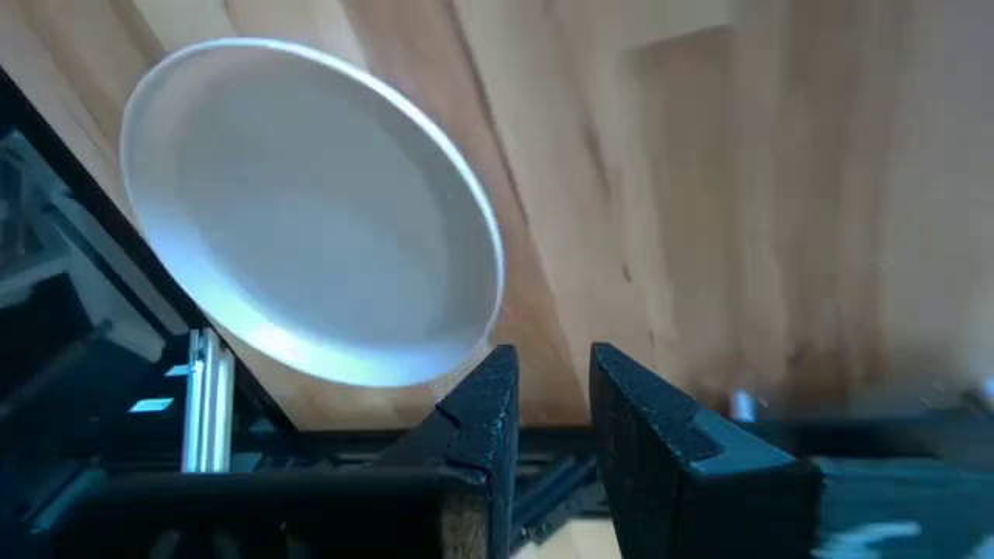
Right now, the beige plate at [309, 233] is 0.196 m from the gripper tips.
